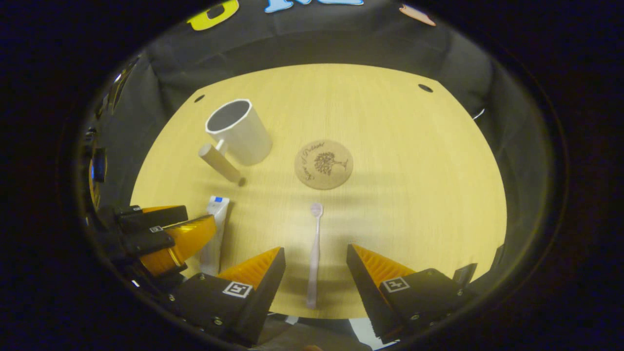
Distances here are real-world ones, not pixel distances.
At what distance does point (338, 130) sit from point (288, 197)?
0.468 ft

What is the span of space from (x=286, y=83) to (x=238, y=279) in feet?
1.46

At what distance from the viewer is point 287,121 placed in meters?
0.26

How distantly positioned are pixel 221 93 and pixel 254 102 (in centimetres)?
20.4

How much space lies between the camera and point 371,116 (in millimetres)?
250

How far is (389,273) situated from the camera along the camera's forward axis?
0.270 ft

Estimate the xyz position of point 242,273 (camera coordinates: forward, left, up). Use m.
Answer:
(0.087, 0.051, -0.077)

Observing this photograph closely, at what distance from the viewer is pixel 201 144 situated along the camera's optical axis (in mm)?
269

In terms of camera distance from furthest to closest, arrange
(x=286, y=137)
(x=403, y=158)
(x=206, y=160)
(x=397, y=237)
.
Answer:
(x=286, y=137), (x=403, y=158), (x=397, y=237), (x=206, y=160)

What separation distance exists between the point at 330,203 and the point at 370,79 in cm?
39.3

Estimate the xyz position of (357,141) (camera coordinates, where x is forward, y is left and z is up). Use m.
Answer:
(0.227, -0.069, 0.067)

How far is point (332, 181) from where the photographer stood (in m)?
0.20

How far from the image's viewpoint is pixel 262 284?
0.250ft

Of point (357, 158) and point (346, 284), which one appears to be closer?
point (346, 284)

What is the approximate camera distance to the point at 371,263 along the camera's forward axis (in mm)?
103

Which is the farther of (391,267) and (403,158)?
(403,158)

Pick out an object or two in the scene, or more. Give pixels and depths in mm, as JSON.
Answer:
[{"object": "brush", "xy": [314, 253], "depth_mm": 161}, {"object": "coaster", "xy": [323, 164], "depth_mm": 210}]

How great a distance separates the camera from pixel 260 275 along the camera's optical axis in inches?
3.49
